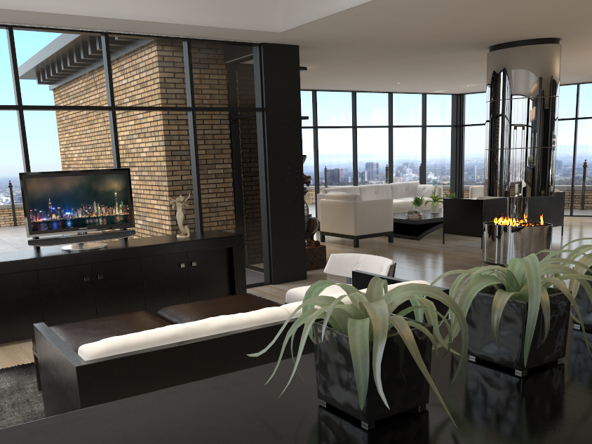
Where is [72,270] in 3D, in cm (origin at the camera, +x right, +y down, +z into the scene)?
(-199, 43, 548)

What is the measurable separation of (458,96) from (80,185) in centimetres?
1075

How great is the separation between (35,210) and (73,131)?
0.99 meters

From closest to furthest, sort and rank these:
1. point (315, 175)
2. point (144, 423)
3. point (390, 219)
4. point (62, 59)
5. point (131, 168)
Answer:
point (144, 423), point (62, 59), point (131, 168), point (390, 219), point (315, 175)

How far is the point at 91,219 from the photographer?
227 inches

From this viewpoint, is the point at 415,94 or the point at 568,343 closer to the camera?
the point at 568,343

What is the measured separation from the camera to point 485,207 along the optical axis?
9.42m

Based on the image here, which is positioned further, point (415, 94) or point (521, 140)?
point (415, 94)

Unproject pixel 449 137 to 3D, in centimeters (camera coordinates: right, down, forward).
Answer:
(353, -193, 1455)

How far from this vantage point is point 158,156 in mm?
6594

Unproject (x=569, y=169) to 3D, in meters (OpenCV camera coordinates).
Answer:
(5.82, -1.10, 13.37)

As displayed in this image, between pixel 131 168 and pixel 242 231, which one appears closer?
pixel 131 168

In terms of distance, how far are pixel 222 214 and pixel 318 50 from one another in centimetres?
237

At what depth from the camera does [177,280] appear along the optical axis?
6.04 meters

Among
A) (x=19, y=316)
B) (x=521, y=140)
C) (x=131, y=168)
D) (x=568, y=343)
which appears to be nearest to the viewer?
(x=568, y=343)

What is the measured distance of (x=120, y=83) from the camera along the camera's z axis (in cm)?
634

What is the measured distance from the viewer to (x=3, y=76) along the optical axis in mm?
5760

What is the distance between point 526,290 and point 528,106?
6.99 meters

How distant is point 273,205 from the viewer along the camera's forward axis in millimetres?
7298

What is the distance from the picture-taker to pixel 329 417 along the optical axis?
102cm

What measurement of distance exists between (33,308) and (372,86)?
8.51 m

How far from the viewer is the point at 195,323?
2699 millimetres

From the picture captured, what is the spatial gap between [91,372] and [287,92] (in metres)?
5.40
